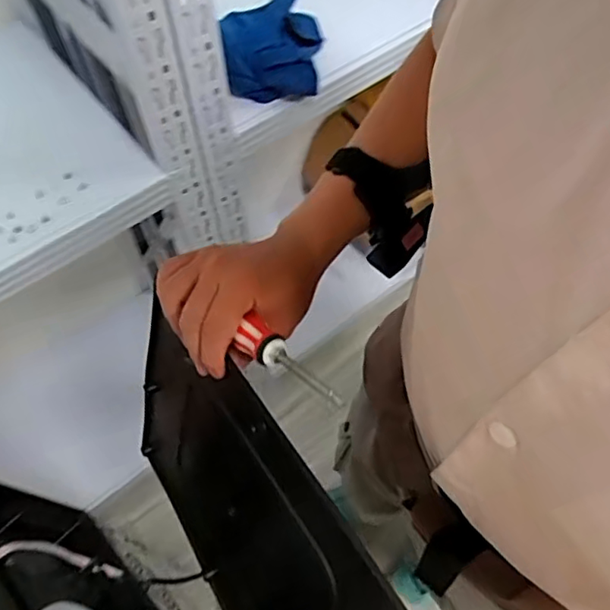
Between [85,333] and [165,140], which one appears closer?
[165,140]

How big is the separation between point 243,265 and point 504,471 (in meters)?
0.22

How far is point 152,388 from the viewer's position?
0.58 m

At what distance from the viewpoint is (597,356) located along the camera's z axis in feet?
0.70

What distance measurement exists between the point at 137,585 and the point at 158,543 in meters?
0.80

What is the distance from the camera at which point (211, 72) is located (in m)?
0.66

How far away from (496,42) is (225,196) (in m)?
0.61

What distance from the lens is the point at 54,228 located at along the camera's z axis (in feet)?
2.26

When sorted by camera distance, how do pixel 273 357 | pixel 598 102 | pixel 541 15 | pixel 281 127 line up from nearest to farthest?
1. pixel 598 102
2. pixel 541 15
3. pixel 273 357
4. pixel 281 127

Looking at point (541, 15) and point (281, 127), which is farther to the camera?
point (281, 127)

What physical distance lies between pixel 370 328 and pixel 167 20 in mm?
1182

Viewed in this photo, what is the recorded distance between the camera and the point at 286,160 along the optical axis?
153.0cm

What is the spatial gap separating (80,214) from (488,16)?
567mm

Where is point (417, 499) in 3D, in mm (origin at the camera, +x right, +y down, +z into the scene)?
(108, 186, 558)

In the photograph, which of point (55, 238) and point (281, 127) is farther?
point (281, 127)

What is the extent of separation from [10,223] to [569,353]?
0.66 m

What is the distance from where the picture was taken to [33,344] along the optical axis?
158.4cm

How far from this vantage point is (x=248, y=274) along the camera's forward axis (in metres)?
0.42

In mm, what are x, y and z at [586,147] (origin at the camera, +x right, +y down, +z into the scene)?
(103, -58, 211)

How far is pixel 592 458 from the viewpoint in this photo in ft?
0.77

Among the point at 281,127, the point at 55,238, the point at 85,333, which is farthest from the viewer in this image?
the point at 85,333

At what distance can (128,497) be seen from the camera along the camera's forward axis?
1.42 m

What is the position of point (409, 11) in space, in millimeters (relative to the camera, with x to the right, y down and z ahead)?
(243, -685, 1342)
